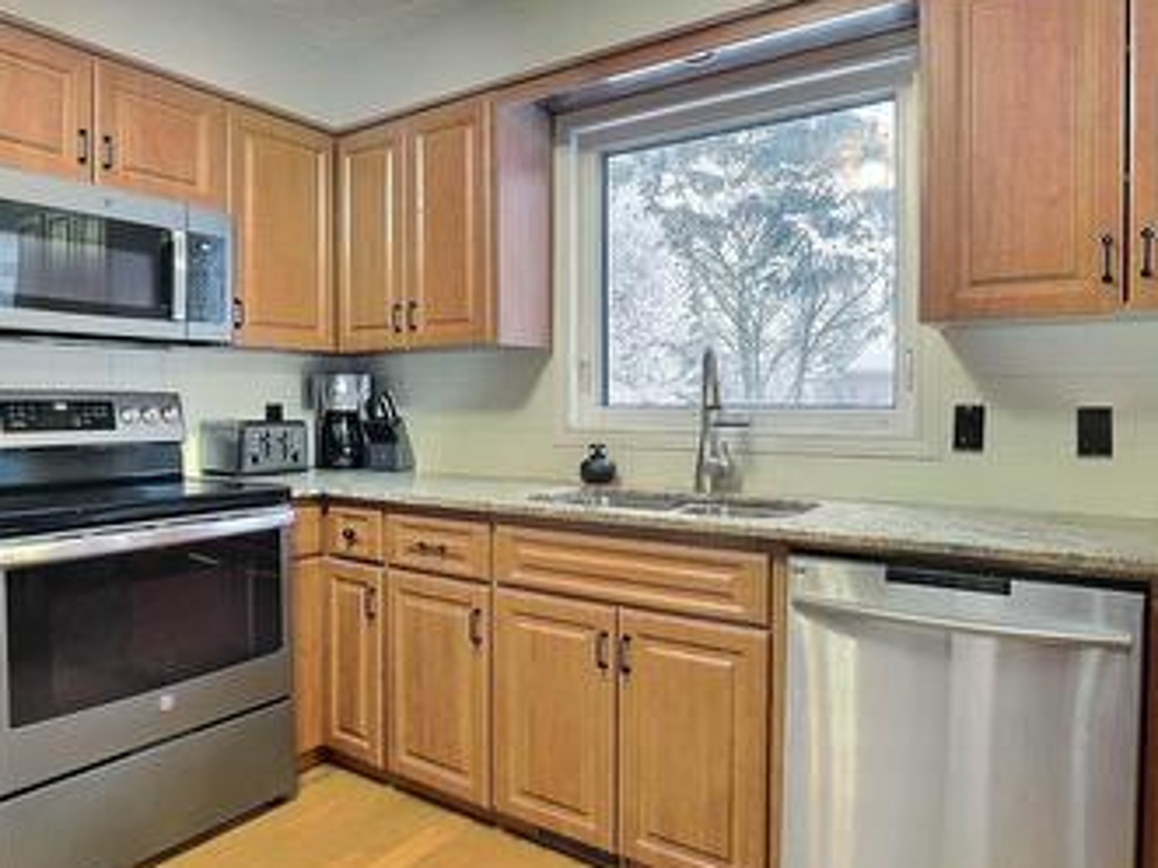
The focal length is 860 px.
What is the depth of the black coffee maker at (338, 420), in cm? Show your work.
Endpoints: (342, 372), (342, 468)
Real size ≈ 36.4 cm
Apparent size = 468 − 372 = 96 px
Depth = focal length × real size ÷ apparent size = 860 × 36.4 ÷ 96 = 326.1 cm
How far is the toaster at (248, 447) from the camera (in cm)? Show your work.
Endpoints: (198, 447), (312, 447)
Real size ≈ 38.0 cm
Apparent size = 312 − 198 = 114 px
Depth = focal length × real size ÷ apparent size = 860 × 38.0 ÷ 114 = 286.7 cm
